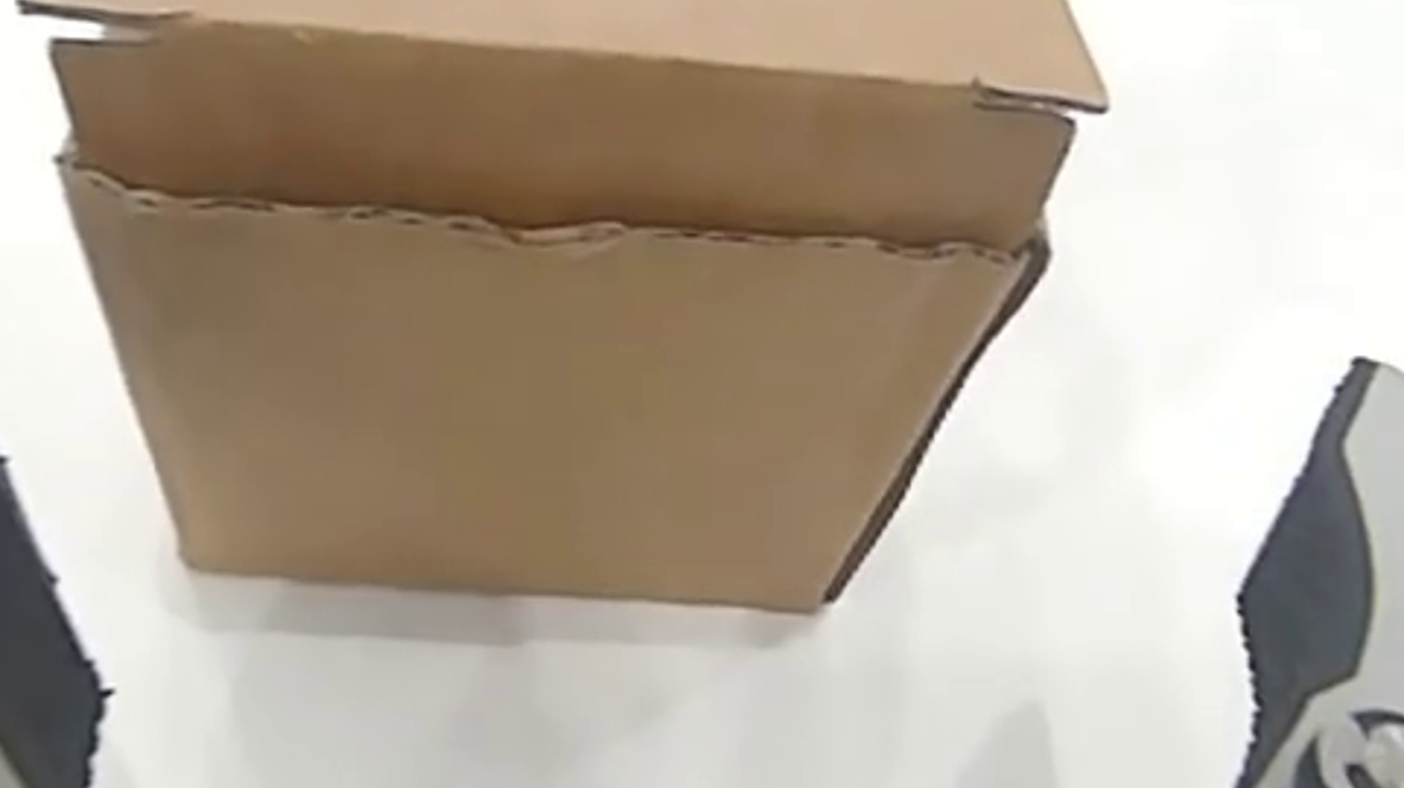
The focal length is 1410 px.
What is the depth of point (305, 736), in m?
0.169
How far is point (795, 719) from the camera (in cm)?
17.6
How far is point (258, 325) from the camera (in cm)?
13.2
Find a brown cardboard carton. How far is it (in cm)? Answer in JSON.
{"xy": [570, 65], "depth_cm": 10.8}
